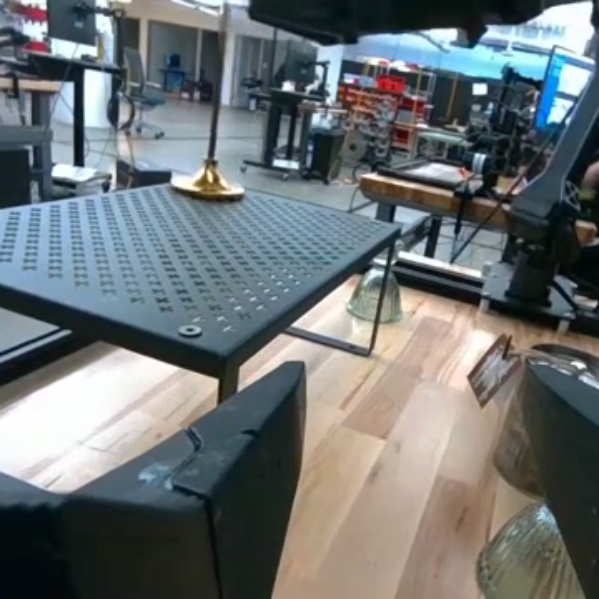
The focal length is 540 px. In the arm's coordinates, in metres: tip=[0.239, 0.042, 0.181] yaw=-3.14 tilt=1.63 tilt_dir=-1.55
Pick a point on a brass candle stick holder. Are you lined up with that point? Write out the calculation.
Brass candle stick holder: pixel (207, 185)
Where the gripper would land if lowered vertically: below the picture
Error right in the picture ≈ -0.158 m
Error up in the picture ≈ 0.394 m
Picture right, in the arm's axes = (cos(yaw), sin(yaw)) = (cos(-3.14), sin(-3.14)) = (-1.000, -0.002)
Picture up, in the arm's axes = (-sin(yaw), cos(yaw)) = (0.002, -1.000)
Move = error right · picture right + error up · picture up = -0.158 · (-1.000, -0.002) + 0.394 · (0.002, -1.000) = (0.159, -0.394) m
New position = tip + move = (0.239, 0.042) + (0.159, -0.394) = (0.398, -0.352) m
Distance to move = √(0.159² + (-0.394)²) = 0.425 m
Lined up (within 0.02 m)? 0.425 ≥ 0.02, so no
